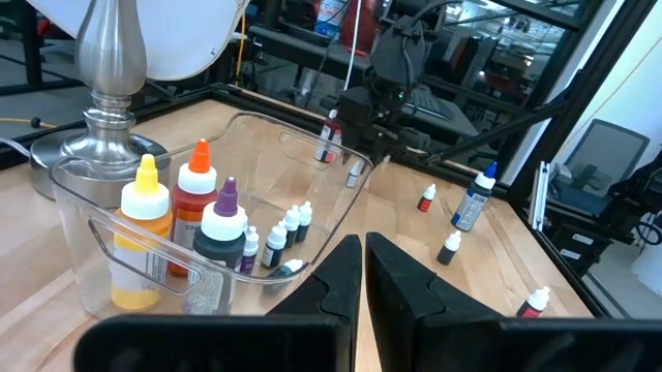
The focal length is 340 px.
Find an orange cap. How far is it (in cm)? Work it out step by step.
Pixel: (199, 164)
Edge pixels: (199, 141), (199, 173)
Apparent size = 173 - 141 = 32 px
Physical size ≈ 2.4 cm
Depth = focal length * physical size / apparent size = 340 * 2.4 / 32 = 25.5 cm
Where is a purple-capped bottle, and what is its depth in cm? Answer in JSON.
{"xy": [219, 237], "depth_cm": 22.0}
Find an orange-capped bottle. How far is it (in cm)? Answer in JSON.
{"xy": [193, 191], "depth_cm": 25.6}
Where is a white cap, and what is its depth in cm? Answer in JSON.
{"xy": [539, 299], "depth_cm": 37.6}
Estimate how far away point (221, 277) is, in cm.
18.8
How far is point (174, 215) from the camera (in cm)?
25.7
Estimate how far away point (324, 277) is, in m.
0.073
